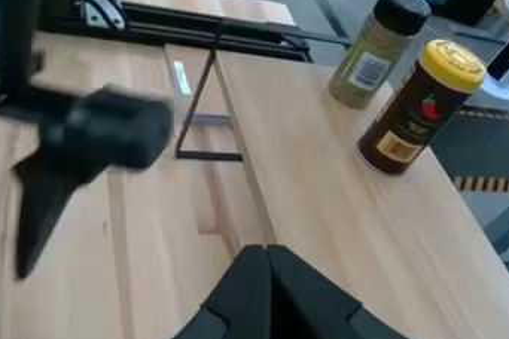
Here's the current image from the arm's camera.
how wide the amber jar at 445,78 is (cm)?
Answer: 4.5cm
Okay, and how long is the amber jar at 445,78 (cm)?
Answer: 11.5cm
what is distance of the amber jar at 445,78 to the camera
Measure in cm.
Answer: 35.7cm
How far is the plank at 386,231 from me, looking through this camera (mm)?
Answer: 371mm
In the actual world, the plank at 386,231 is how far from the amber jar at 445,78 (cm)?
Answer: 12.2cm
